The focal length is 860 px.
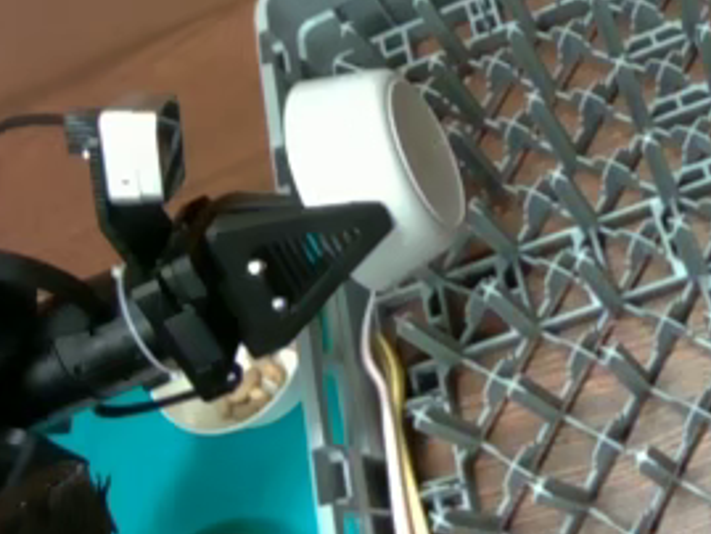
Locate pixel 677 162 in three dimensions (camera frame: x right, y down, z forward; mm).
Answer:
(201, -64, 509)

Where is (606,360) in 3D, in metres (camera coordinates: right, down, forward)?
(0.136, 0.051, 0.455)

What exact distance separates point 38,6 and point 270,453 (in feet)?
1.399

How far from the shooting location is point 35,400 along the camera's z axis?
1.373ft

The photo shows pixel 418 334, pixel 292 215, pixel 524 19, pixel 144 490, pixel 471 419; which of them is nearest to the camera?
pixel 292 215

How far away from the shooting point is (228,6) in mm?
766

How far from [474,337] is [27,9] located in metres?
0.480

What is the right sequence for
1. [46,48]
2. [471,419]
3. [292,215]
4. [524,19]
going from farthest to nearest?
1. [46,48]
2. [524,19]
3. [471,419]
4. [292,215]

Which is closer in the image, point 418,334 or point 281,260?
point 281,260

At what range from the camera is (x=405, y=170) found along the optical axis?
0.407m

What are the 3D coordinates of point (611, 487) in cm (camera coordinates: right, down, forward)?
(14.4, 12.4, 47.5)

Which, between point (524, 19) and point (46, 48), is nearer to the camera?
point (524, 19)

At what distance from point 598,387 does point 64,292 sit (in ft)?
0.947

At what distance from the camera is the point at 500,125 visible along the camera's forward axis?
56.5cm

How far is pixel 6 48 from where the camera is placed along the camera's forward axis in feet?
2.594

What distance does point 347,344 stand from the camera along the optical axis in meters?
0.520

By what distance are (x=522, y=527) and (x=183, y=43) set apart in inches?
20.01

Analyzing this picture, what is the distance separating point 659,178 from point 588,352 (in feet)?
0.373

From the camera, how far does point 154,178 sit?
381 millimetres

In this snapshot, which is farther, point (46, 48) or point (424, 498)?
point (46, 48)

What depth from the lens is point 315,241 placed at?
1.330ft

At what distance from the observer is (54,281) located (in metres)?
0.408

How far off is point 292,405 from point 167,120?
0.260 meters
